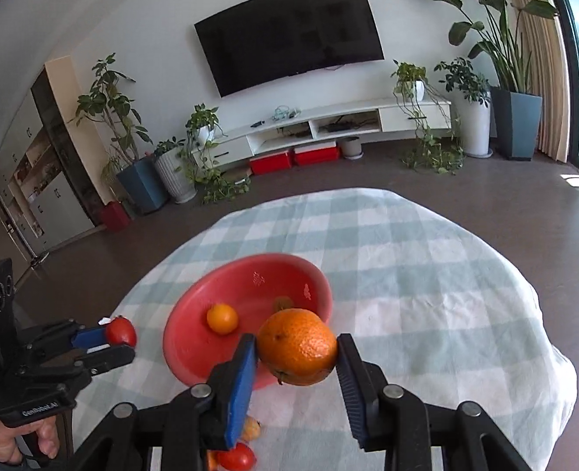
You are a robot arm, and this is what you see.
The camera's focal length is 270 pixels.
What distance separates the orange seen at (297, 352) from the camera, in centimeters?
9.9
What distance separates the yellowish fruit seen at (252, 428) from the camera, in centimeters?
19.7
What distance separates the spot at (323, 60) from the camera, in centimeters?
175.9
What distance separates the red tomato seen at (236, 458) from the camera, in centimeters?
17.0
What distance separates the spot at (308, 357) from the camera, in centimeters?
9.9
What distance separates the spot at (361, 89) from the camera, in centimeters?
188.6
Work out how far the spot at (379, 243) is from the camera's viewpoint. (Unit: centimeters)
39.4
